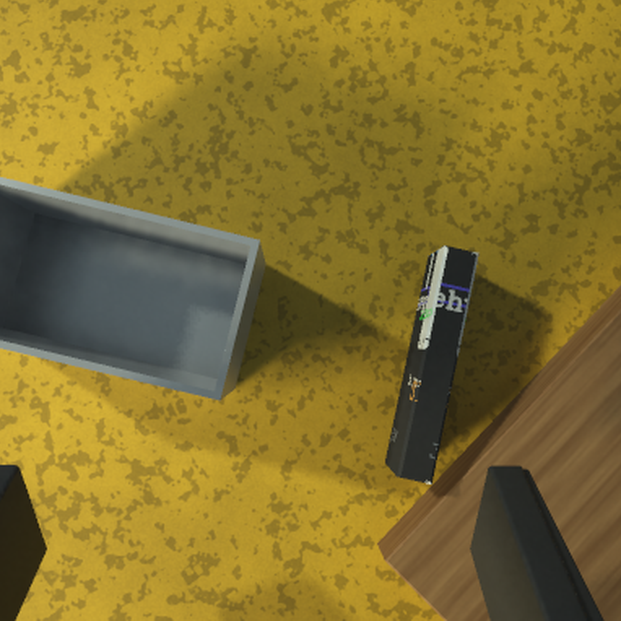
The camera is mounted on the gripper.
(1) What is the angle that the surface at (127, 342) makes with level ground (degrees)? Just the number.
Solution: 0
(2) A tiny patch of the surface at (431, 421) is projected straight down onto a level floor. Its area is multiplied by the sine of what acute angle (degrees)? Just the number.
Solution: 90
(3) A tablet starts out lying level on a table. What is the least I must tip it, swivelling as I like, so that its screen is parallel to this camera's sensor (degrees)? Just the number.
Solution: 4
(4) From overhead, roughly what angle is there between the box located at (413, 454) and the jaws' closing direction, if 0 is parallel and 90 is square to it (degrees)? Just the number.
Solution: 77
